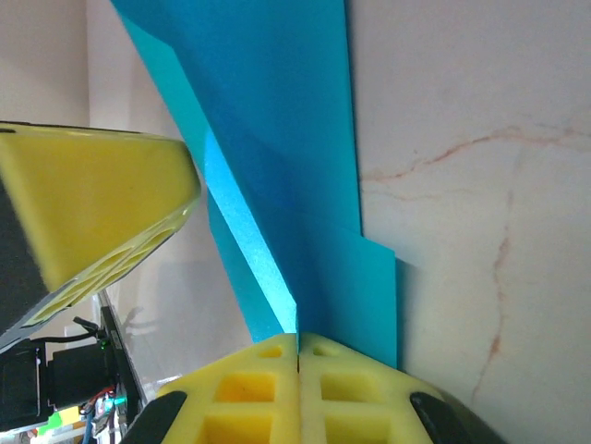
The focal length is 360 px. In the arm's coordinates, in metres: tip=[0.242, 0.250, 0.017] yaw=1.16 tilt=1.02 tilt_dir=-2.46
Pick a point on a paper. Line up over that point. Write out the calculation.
Paper: at (278, 139)
Where the gripper would land: (326, 344)
Error right in the picture ≈ -0.002 m
Error up in the picture ≈ 0.054 m
Picture right, in the arm's axes = (cos(yaw), sin(yaw)) = (cos(1.16), sin(1.16)) = (0.399, 0.917)
Picture up, in the arm's axes = (-sin(yaw), cos(yaw)) = (-0.917, 0.399)
Move = error right · picture right + error up · picture up = -0.002 · (0.399, 0.917) + 0.054 · (-0.917, 0.399) = (-0.050, 0.020) m
Target = tip + move = (0.242, 0.250) + (-0.050, 0.020) = (0.192, 0.270) m
Distance to move = √((-0.050)² + 0.020²) = 0.054 m
Lined up to begin with (within 0.02 m)? 0.054 ≥ 0.02, so no
